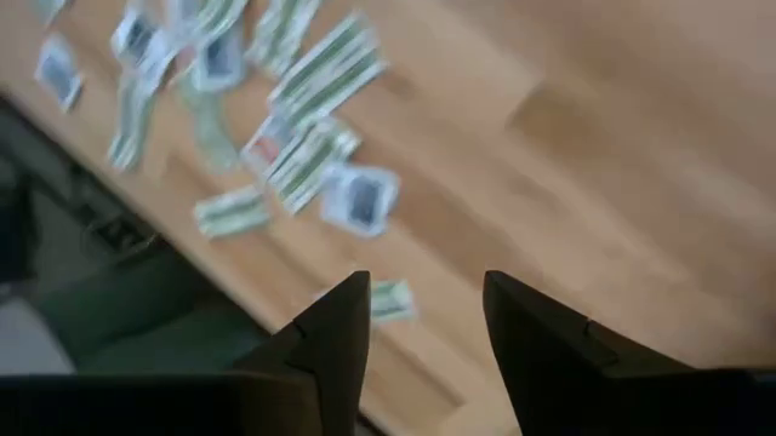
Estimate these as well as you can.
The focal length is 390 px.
In gripper coordinates, how is the green strip at pixel [327, 147] offset from the fingertips? (in cm) Format: JSON Positive means right and down and forward.
Answer:
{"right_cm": -5.8, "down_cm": -0.5, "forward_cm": 18.0}
Depth reading at the green-and-white strip at pixel [284, 23]? (in cm) Format: JSON
Answer:
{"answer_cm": 25.6}
Gripper-frame vertical error to the green-and-white strip at pixel [284, 23]? (in cm) Format: JSON Positive means down.
Answer:
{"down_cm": -8.5}
Which direction and how far sideways to align the fingertips with the green-and-white strip at pixel [284, 23]? (in cm) Format: JSON Count right as positive.
Answer:
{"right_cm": -8.4}
